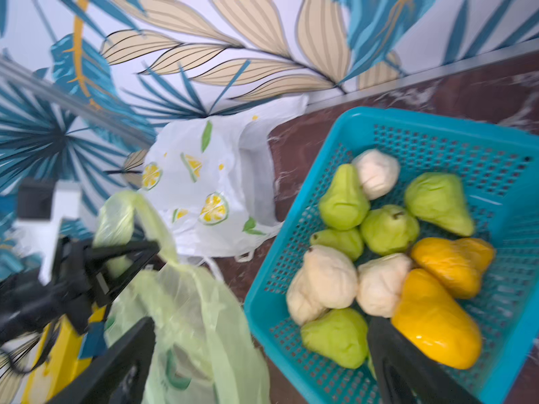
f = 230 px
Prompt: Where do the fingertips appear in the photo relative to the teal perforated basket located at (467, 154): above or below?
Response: The fingertips appear below the teal perforated basket located at (467, 154) in the photo.

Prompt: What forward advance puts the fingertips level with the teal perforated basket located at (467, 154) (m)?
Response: I'd say 0.213m.

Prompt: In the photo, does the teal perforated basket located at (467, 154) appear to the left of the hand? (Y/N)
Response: N

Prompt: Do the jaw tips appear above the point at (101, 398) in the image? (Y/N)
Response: Y.

